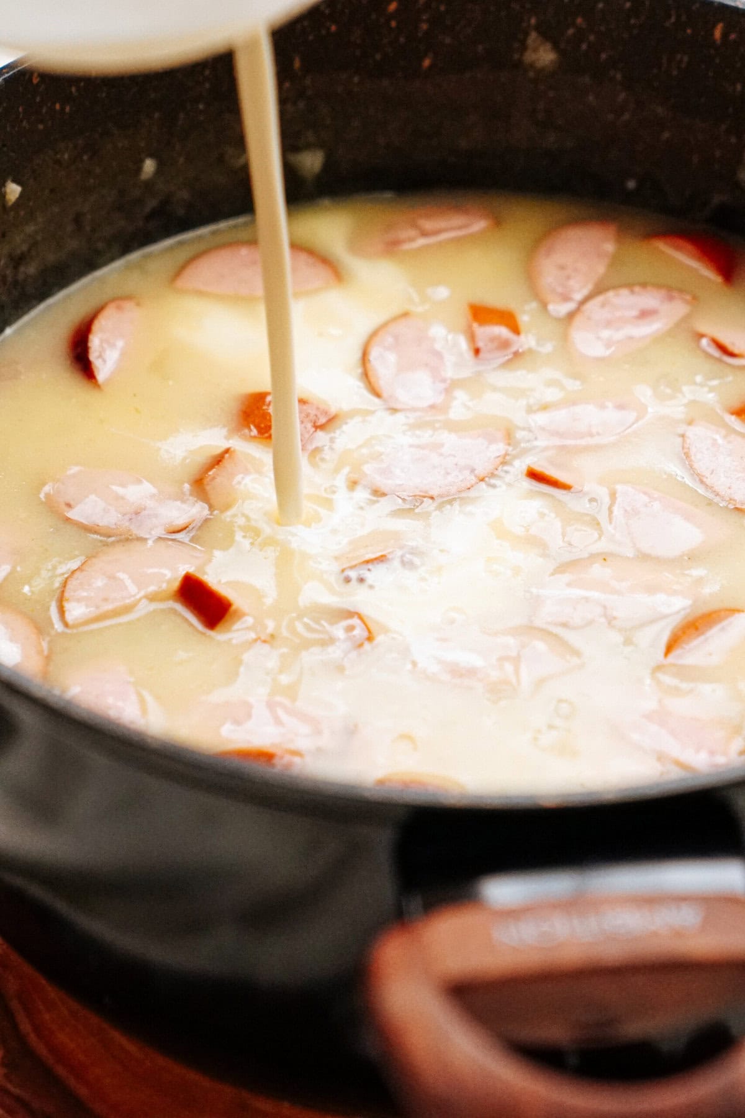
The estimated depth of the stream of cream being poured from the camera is 45.2cm.
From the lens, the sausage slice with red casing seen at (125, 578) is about 47.4cm away.
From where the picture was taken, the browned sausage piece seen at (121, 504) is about 49.8cm away.
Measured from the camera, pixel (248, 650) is 46.0cm away.
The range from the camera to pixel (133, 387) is 53.2cm.
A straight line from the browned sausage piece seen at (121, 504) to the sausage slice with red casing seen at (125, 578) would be 3.1cm long.
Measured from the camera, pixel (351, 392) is 53.3cm away.
